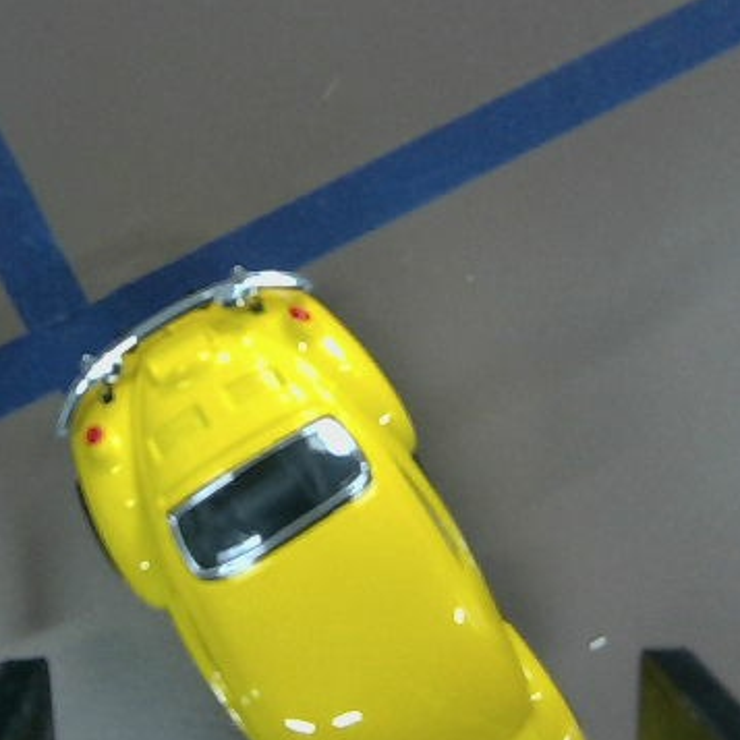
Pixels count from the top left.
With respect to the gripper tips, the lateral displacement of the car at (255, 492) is 1.3 centimeters left.
